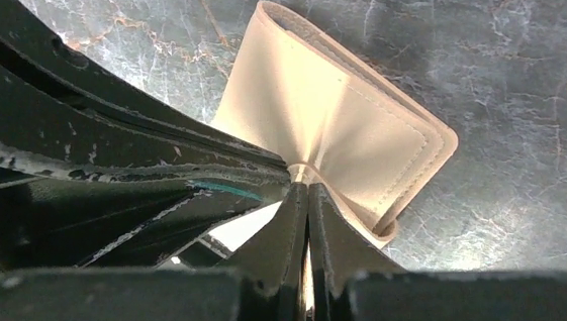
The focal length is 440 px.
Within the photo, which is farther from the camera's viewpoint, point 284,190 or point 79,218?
point 284,190

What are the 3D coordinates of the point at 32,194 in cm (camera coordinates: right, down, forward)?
(-5.7, 0.8, 10.3)

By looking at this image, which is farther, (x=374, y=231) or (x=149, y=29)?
(x=149, y=29)

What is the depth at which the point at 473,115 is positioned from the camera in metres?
0.128

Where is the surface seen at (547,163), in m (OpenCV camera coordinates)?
(0.077, 0.001, 0.122)

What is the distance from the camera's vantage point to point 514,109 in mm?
121

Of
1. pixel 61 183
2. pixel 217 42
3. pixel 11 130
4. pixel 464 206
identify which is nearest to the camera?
pixel 11 130

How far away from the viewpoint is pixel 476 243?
14.6 cm

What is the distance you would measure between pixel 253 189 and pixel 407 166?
50 mm

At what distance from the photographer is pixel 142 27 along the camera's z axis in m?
0.196

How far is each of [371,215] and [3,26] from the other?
116mm

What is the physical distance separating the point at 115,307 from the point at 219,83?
156mm

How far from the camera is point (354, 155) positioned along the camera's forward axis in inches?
5.65

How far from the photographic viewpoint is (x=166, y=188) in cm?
12.1

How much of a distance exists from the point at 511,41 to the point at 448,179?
0.159 ft

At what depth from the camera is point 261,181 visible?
13.9 centimetres

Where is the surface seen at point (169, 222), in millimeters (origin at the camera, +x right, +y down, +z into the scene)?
(-34, 19, 135)

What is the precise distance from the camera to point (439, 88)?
131mm

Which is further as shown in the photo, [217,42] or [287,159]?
[217,42]

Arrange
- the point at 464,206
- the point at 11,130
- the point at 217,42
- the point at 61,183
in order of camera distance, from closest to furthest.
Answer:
the point at 11,130, the point at 61,183, the point at 464,206, the point at 217,42

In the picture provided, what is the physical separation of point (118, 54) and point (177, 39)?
4.3cm

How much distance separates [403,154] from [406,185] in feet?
0.036

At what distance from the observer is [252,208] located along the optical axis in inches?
5.94
